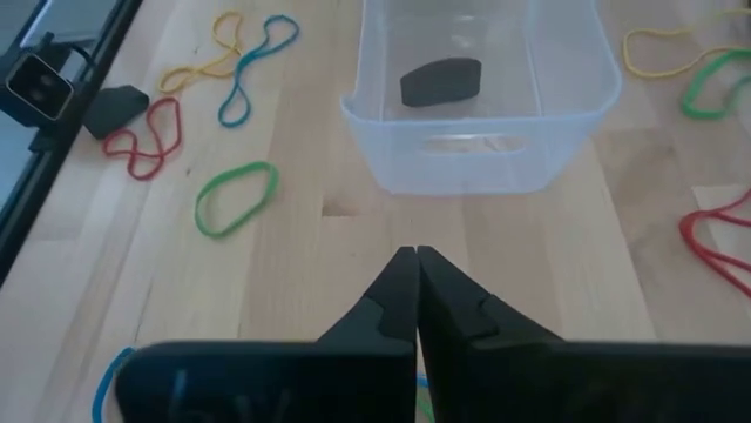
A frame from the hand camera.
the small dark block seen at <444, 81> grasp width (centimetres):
3.1
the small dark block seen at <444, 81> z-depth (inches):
10.8
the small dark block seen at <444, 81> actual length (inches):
2.3
